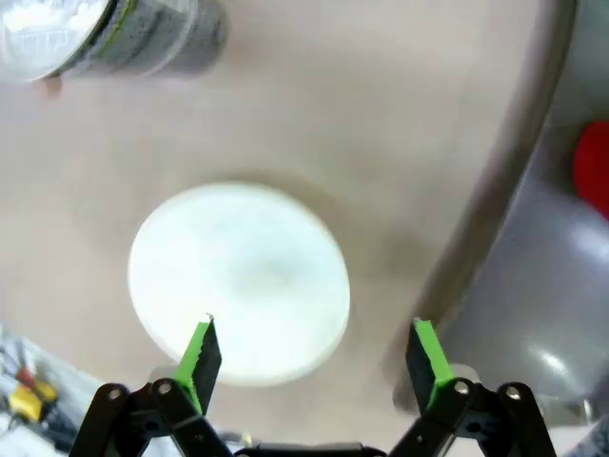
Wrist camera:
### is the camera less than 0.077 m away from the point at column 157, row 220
no

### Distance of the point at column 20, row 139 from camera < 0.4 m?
yes

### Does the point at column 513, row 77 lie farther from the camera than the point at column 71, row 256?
no

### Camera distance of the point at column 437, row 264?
approx. 0.206 m

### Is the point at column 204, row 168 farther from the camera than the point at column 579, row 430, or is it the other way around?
the point at column 579, row 430

